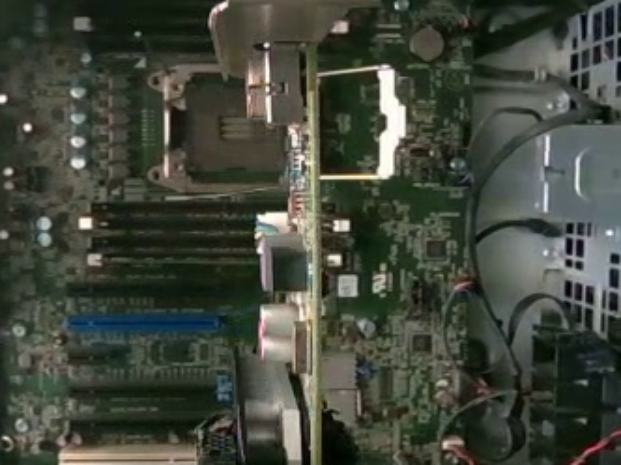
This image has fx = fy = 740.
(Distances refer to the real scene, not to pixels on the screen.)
Next, the distance between pixel (350, 430) and pixel (17, 228). Use a full sentence.
The vector from pixel (350, 430) to pixel (17, 228) has a length of 234 mm.

Next, the distance between pixel (360, 176) and pixel (446, 266). Use a full sentence.
The vector from pixel (360, 176) to pixel (446, 266) has a length of 82 mm.

Next, the distance between pixel (431, 152) and pixel (191, 32). Use a full sentence.
The vector from pixel (431, 152) to pixel (191, 32) has a length of 156 mm.

What's the camera's distance to pixel (446, 266)? Tell me briefly.
The camera sees pixel (446, 266) at a depth of 456 mm.

Pixel (191, 32): more than 1000 mm from the lens or not?
no

